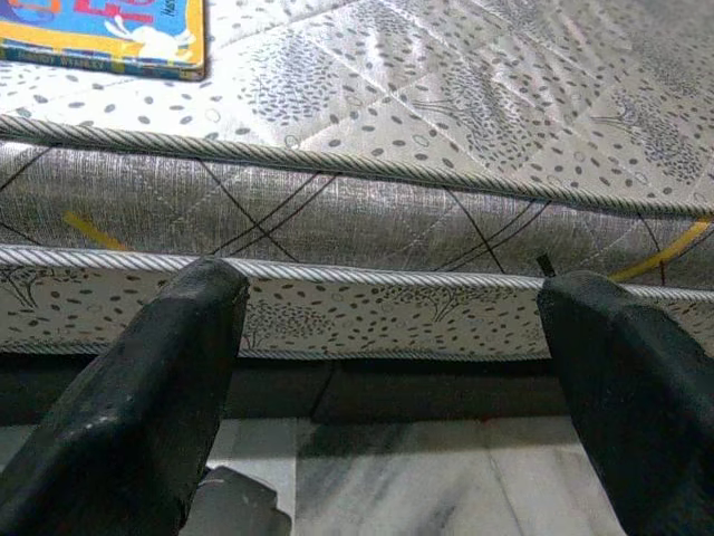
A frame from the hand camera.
Which of pixel 614,450 and pixel 153,55 is the camera farther from?
A) pixel 614,450
B) pixel 153,55
B
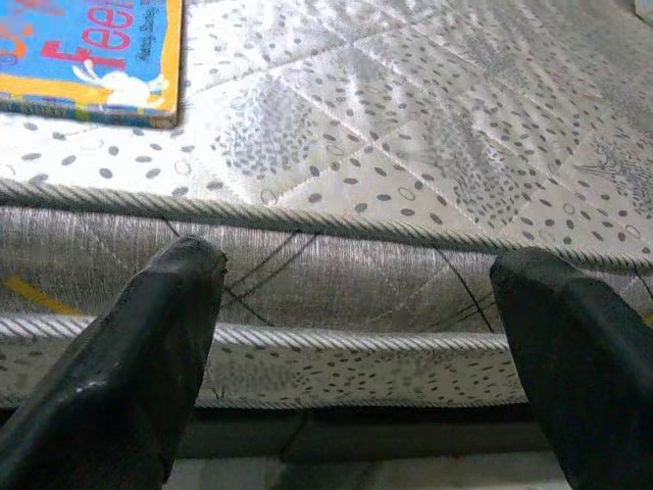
Which of pixel 473,404 and pixel 504,222 is the camera farther from?
A) pixel 473,404
B) pixel 504,222
A
